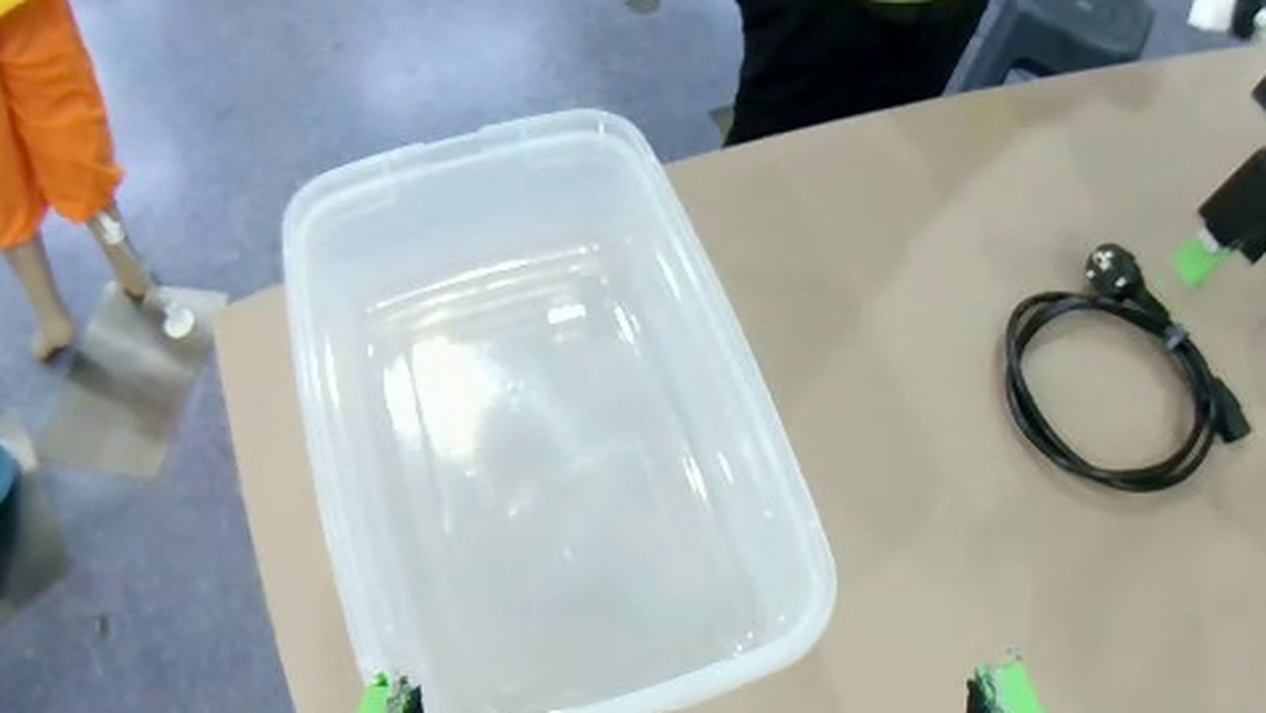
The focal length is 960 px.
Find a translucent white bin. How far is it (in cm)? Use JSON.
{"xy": [578, 547], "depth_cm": 52.7}
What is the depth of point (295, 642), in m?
0.50
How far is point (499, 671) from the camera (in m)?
0.49
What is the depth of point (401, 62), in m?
1.93
